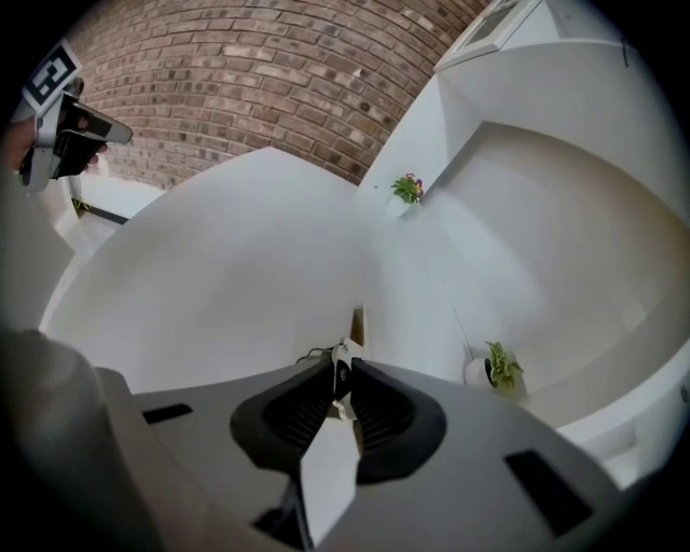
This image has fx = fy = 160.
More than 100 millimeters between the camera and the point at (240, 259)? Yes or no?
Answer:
Yes.
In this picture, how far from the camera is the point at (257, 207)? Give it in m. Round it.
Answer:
0.22 meters.
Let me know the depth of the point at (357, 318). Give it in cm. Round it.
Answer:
18 centimeters.
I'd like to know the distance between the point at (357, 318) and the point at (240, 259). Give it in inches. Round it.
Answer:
6 inches.
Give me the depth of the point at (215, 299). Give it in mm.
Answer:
119 millimeters.
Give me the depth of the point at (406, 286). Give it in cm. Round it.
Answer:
28 centimeters.
